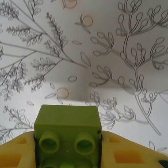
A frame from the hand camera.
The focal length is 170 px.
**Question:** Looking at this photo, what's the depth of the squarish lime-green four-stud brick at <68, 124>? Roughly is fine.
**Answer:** 80 millimeters.

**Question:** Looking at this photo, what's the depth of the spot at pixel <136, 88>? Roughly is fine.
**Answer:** 128 millimeters.

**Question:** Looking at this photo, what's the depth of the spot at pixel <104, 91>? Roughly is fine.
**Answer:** 130 millimeters.

